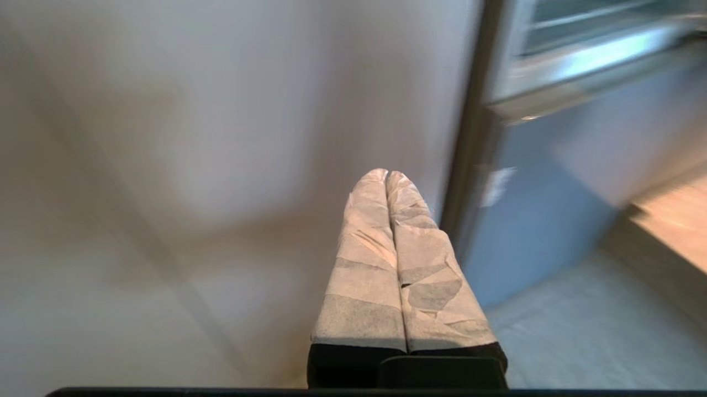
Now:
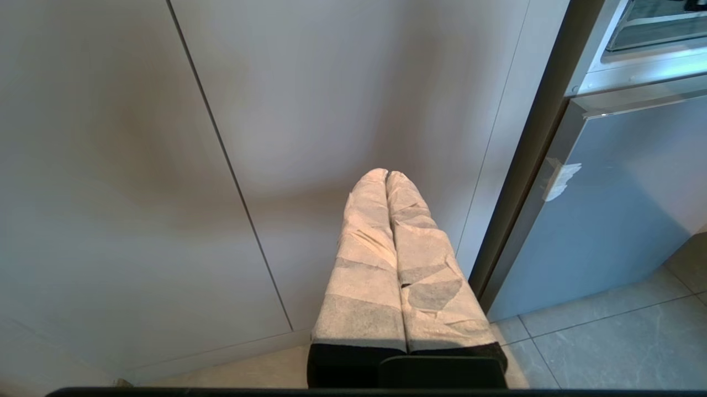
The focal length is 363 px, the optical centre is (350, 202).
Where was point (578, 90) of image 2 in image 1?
[493, 98]
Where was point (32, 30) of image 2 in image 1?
out of view
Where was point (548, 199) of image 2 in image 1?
[486, 205]
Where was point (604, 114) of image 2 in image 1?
[521, 120]
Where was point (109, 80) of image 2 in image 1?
out of view
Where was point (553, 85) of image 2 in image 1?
[470, 94]
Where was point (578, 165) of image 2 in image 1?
[510, 169]
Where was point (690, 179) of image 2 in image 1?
[608, 165]
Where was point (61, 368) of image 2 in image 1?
out of view
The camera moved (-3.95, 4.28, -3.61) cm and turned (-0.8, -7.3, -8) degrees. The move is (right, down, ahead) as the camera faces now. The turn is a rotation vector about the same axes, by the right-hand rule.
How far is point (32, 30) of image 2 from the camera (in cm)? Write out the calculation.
In image 1: out of view, so can't triangulate
Depth: about 36.8 cm
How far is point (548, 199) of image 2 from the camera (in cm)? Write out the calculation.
In image 1: (486, 205)
Lens distortion: small
Corrected for the turn = (486, 205) rotated by (0.8, 7.3, 8) degrees = (540, 223)
Shift in y = 223 - 199 = 24 px
Pixels from centre = 223 - 202 = 21 px
Depth = (focal length * move down - pixels from centre * move ahead) / shift = (363 * 4.28 - 21 * (-3.61)) / 24 = (1553.64 - (-75.81)) / 24 = 1629.45 / 24 = 67.9 cm
